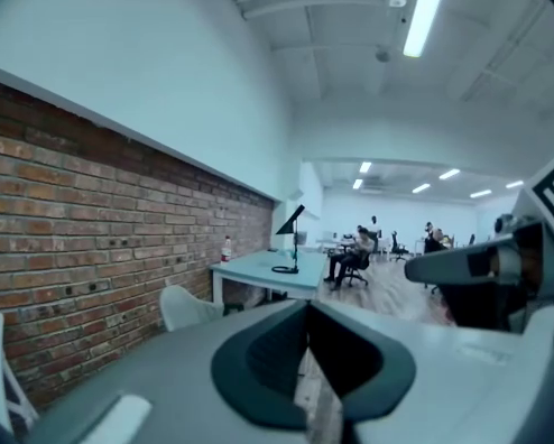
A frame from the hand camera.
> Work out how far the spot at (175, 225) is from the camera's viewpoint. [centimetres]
95.6cm
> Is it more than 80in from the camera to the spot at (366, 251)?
yes
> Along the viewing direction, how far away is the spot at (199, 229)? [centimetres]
114.2cm
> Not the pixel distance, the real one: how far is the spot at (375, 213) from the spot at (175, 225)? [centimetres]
580.5cm
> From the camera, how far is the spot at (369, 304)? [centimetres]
212.1cm
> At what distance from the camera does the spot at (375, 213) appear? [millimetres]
5196mm
